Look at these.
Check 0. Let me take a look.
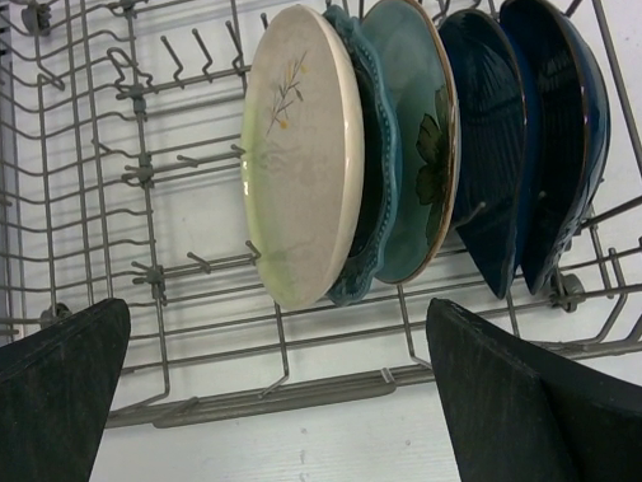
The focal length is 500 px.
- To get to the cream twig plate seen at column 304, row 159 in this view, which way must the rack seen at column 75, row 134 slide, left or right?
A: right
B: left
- A
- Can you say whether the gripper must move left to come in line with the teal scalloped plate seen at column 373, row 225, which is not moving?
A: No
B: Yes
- A
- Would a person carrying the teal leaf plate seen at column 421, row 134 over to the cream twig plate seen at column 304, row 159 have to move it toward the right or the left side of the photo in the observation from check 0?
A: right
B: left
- B
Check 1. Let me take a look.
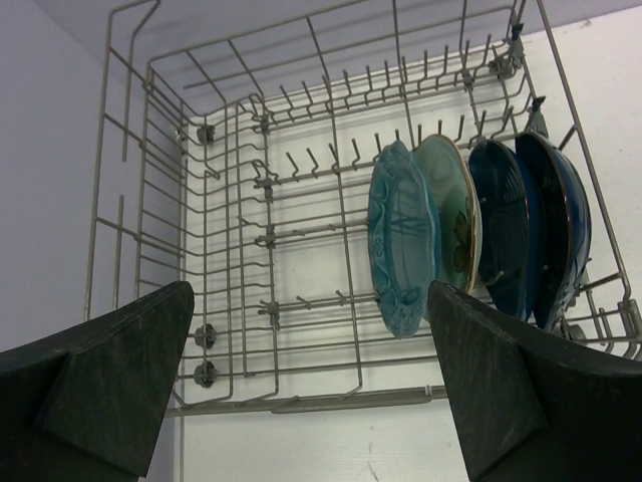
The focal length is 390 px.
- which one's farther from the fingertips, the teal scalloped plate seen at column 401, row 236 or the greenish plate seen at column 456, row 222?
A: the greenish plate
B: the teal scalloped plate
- B
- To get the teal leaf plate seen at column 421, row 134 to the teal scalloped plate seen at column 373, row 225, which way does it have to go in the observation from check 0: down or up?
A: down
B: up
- A
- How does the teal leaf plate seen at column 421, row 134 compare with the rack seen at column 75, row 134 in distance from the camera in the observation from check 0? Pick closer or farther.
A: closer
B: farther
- A
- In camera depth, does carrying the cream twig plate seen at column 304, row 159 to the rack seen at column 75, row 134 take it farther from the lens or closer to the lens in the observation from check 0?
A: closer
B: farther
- B
